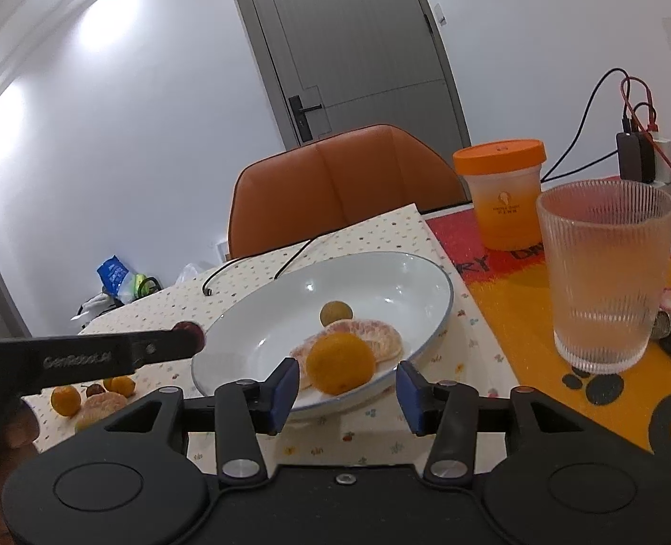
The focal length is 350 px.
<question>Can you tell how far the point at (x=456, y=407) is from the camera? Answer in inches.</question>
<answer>3.2</answer>
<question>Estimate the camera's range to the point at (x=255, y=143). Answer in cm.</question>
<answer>164.6</answer>
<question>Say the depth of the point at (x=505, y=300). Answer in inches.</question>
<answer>10.6</answer>
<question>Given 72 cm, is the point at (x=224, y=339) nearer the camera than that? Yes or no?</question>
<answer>Yes</answer>
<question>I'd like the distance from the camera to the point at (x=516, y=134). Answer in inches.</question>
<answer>42.7</answer>
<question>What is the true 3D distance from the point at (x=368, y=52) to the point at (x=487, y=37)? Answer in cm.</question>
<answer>64.9</answer>
